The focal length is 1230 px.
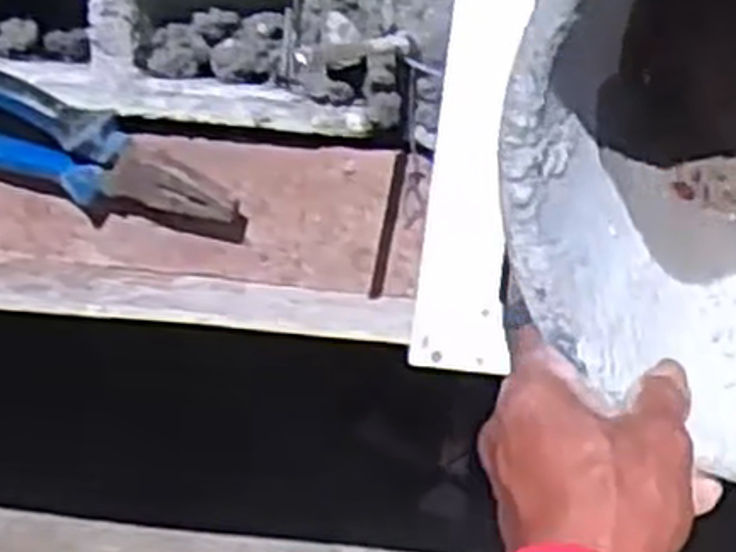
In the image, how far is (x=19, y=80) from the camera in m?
0.667

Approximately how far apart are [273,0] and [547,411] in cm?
30.4

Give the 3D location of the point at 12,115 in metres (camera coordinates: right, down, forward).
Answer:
(-0.181, -0.085, 0.673)

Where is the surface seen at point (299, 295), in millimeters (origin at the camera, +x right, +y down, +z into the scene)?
(-35, 10, 683)

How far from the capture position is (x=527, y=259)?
46.1 centimetres

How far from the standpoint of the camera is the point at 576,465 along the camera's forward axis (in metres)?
0.423

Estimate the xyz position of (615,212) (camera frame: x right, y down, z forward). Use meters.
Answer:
(0.113, -0.029, 0.544)

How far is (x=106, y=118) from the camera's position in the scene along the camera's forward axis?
66.9 centimetres

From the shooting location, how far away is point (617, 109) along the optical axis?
56.0 centimetres

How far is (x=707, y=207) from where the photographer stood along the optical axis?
1.967ft

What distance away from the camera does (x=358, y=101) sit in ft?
2.118

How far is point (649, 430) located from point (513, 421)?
5.0 cm

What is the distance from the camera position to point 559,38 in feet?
1.396

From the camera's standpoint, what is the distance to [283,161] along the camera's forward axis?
680 millimetres
